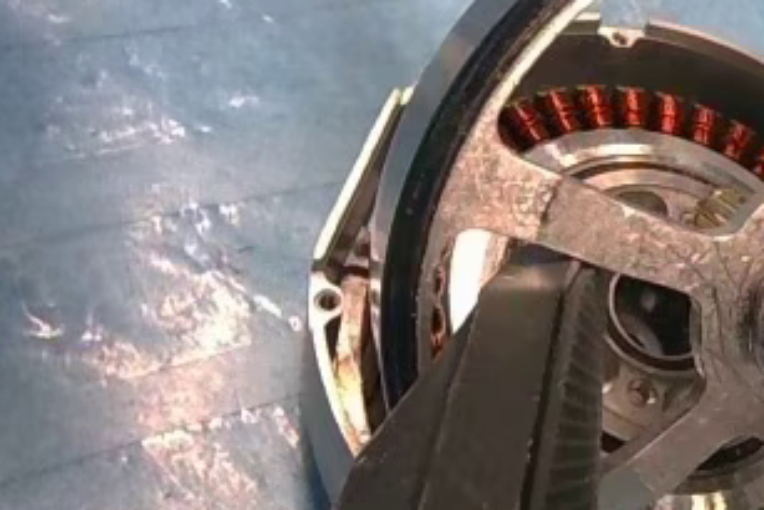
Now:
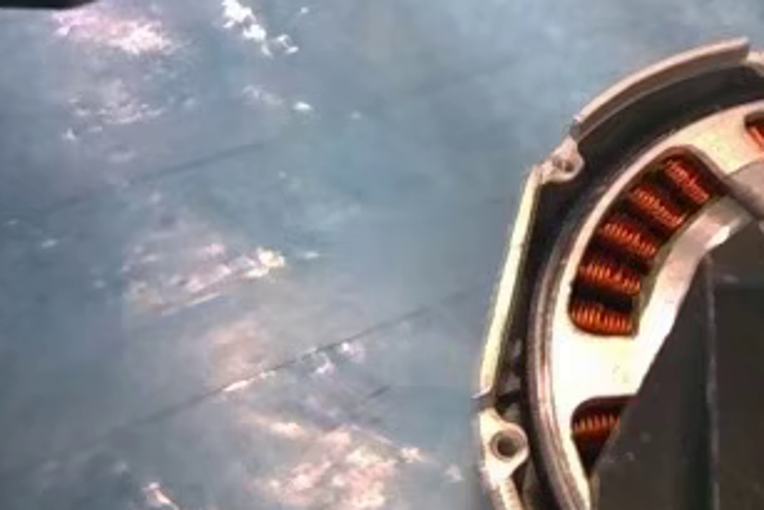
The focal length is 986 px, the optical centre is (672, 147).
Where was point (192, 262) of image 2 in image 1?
[104, 118]
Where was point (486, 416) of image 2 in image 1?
[316, 277]
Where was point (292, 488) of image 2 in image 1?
[158, 313]
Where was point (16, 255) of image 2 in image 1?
out of view
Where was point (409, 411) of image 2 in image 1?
[267, 269]
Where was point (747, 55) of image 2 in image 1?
[599, 29]
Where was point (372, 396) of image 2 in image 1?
[237, 252]
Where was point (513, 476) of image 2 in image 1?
[327, 326]
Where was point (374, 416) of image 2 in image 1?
[237, 268]
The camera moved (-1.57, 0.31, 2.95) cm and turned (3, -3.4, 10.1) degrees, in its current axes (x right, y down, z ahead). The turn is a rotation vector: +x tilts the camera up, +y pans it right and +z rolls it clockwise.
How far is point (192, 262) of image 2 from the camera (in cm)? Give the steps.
In image 1: (104, 118)
Lens distortion: too large to triangulate
Depth by eye ≈ 13.5 cm
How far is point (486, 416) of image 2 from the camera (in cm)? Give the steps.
In image 1: (316, 277)
Lens distortion: small
Without the rotation = (316, 277) rotated by (-3, 3.4, -10.1) degrees = (410, 382)
Disparity in x = 410 - 486 = -76 px
Pixels from centre = 410 - 672 = -262 px
Depth = (focal length * move right - pixels from centre * move ahead) / disparity = (986 * (-1.57) - (-262) * 2.95) / (-76) = (-1548.02 - (-772.9)) / (-76) = -775.12 / (-76) = 10.2 cm
